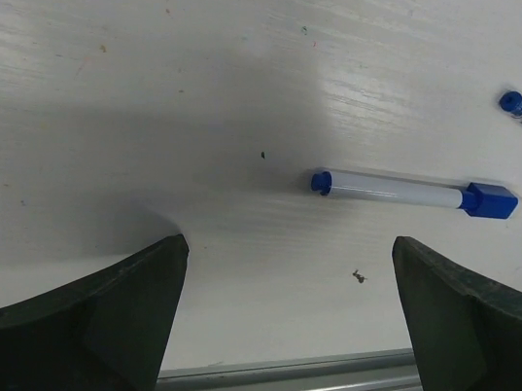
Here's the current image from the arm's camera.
will need to grip the blue cap at <490, 201>, how wide is it
Use centimetres.
1.5 cm
Depth to the blue cap at <490, 201>, please. Use centimetres.
17.7 cm
